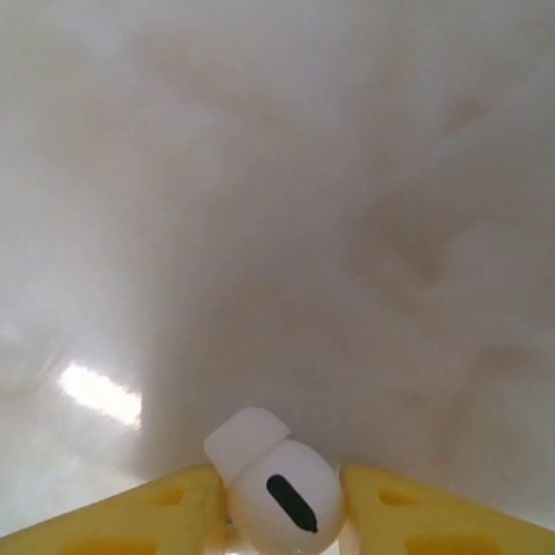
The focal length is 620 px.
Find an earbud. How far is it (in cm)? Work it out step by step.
Position in the image: (284, 490)
Edge pixels: (226, 421), (323, 550)
Size in pixels = √((323 − 226)² + (550 − 421)²) = 161 px
Real size ≈ 2.2 cm
Distance from the camera = focal length × real size / size in pixels = 620 × 2.2 / 161 = 8.5 cm
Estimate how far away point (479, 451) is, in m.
0.09
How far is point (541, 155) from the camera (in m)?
0.08
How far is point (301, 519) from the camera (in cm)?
8.3
